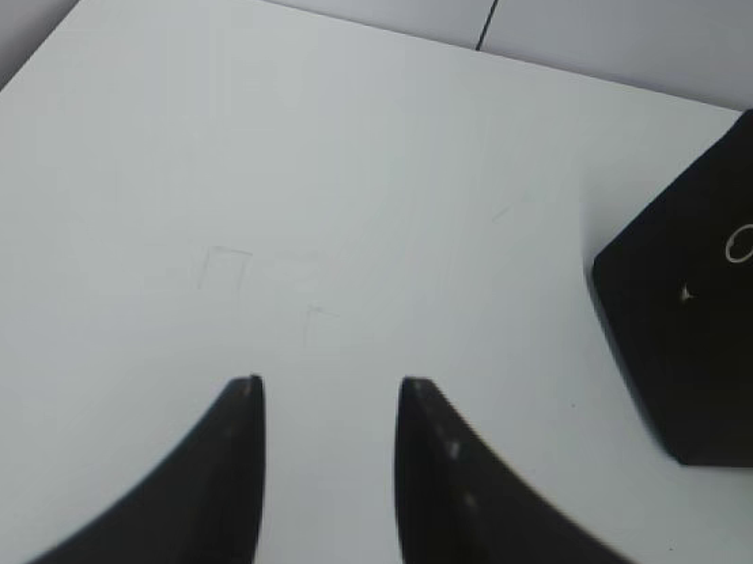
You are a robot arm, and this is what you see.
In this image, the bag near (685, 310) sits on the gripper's right.
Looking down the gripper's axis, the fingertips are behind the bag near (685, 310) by 24 centimetres.
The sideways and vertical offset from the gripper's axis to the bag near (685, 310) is 20 centimetres to the right and 9 centimetres down.
